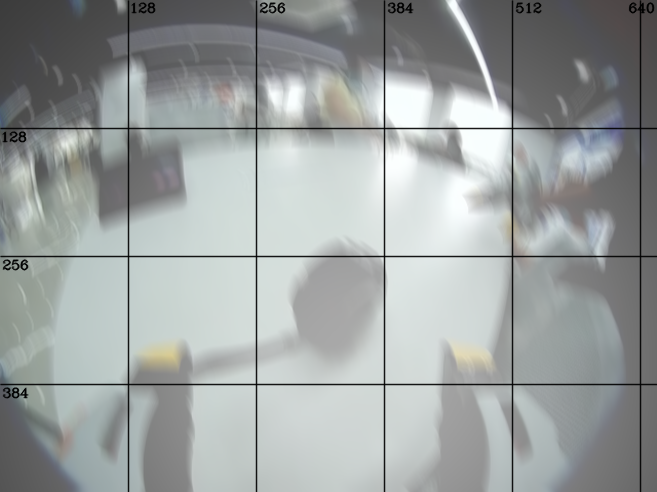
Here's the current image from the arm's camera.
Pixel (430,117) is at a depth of 166.8in.
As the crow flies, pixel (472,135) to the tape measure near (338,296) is 221.8in.
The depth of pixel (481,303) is 10.4in.
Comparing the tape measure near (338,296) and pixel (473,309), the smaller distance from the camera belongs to the tape measure near (338,296).
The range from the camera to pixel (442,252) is 14.5in.
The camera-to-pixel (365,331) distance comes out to 8.6in.
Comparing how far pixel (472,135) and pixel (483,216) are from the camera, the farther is pixel (472,135).
